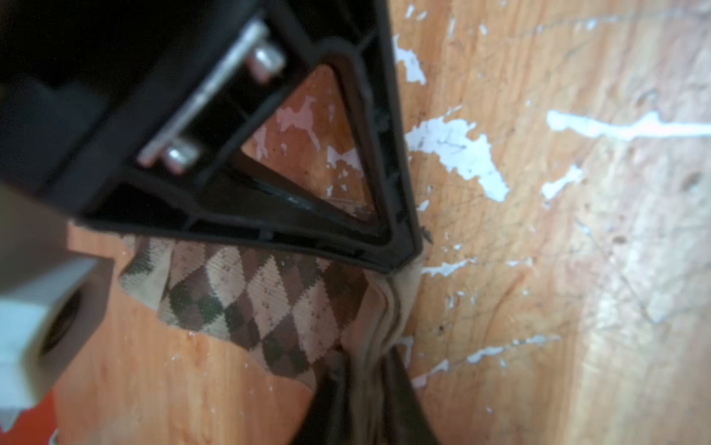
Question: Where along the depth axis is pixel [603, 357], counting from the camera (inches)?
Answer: 2.8 inches

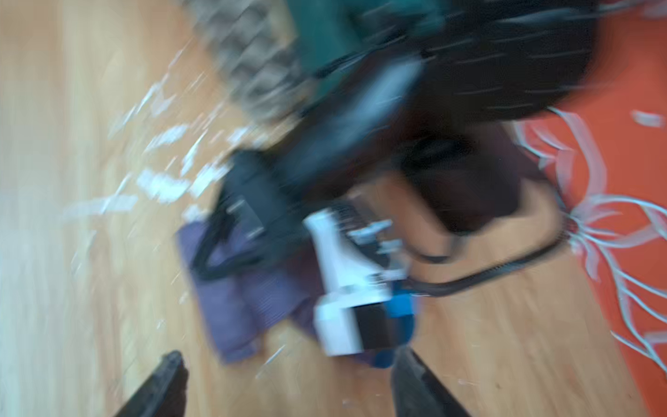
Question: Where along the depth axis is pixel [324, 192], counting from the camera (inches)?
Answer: 7.5 inches

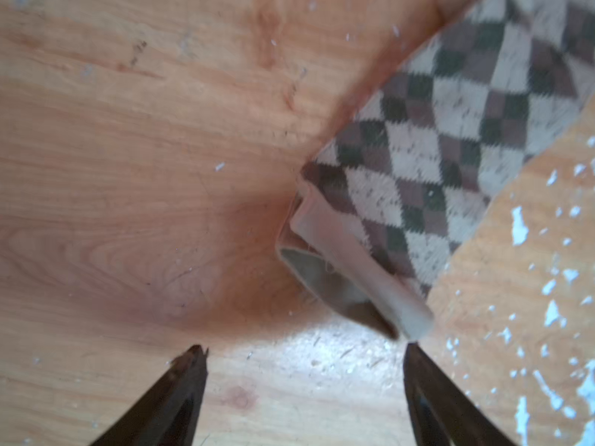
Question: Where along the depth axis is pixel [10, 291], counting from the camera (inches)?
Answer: 4.5 inches

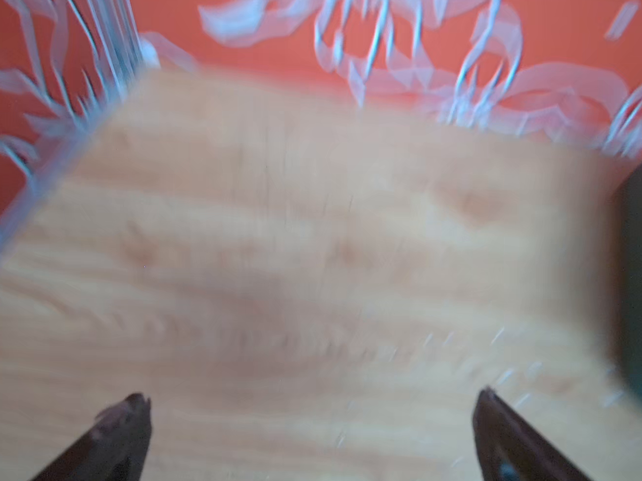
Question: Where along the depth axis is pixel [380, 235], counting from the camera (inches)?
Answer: 13.4 inches

